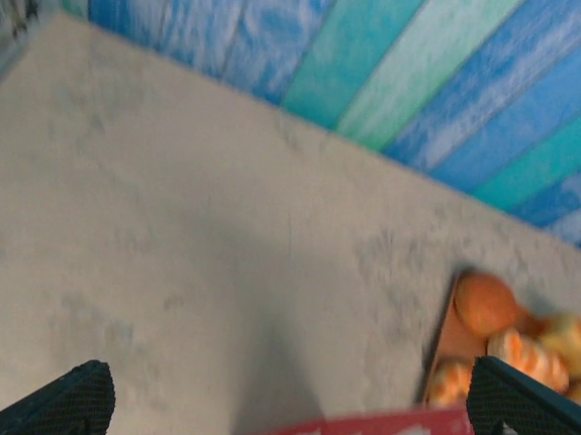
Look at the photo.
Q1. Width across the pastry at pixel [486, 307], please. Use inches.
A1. Side to side, the width of the pastry at pixel [486, 307] is about 3.3 inches.

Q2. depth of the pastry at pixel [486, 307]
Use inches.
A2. The camera's distance to the pastry at pixel [486, 307] comes out to 21.1 inches.

